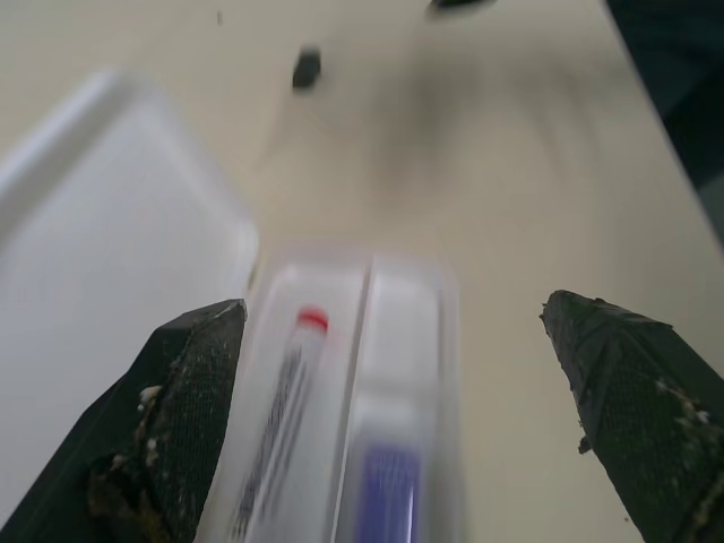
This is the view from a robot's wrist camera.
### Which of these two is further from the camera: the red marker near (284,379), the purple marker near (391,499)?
red marker

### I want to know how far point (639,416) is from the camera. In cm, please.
7.0

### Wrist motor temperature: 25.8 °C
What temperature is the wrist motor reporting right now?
The wrist motor is reporting 25.8 °C.

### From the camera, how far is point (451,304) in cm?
20.9

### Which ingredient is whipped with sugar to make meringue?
Egg whites

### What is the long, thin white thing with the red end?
A marker or pen

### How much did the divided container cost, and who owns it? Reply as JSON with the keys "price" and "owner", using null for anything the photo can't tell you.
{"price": null, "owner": null}

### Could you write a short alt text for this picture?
Two dark gripper fingers reach over a pale table holding white plastic containers.

